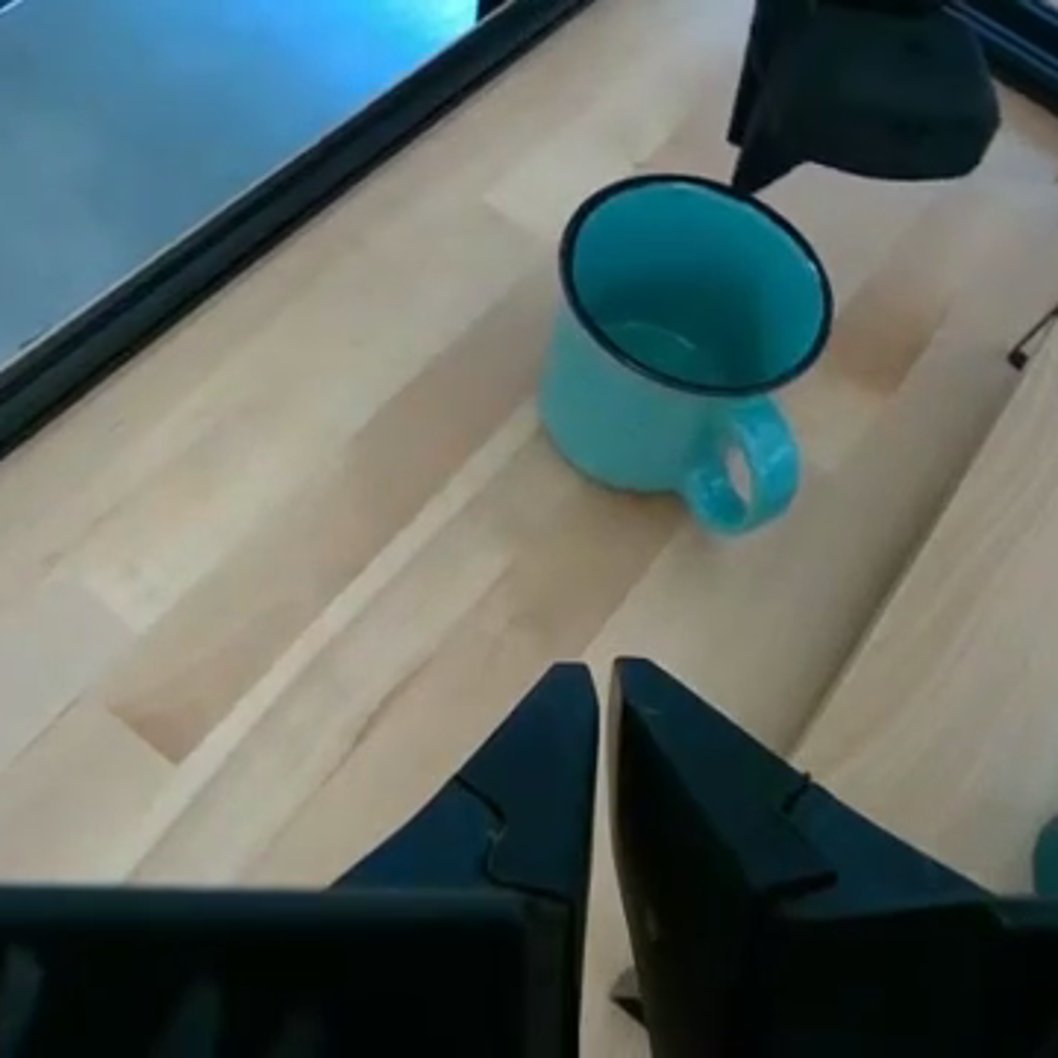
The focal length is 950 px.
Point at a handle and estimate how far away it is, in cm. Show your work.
Location: (753, 430)
Edge pixels: (709, 445), (791, 496)
Apparent size = sqrt((791 - 709)**2 + (496 - 445)**2) = 97 px
Actual size ~ 4.0 cm
Distance from the camera = focal length * actual size / apparent size = 950 * 4.0 / 97 = 39.2 cm
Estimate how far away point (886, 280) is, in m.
0.54
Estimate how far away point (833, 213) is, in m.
0.55
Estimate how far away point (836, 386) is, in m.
0.49
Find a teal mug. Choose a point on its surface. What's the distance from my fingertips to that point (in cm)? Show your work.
Where the fingertips would meet: at (605, 706), depth ~ 11.0 cm
Teal mug: at (695, 280), depth ~ 43.7 cm
Ahead = object depth - fingertip depth = 43.7 - 11.0 = 32.7 cm
Right of the fingertips ~ 7.2 cm
Down from the fingertips ~ -13.8 cm
Straight-line distance = sqrt(ahead**2 + right**2 + down**2) = sqrt(32.7**2 + 7.2**2 + (-13.8)**2) = 36.2 cm
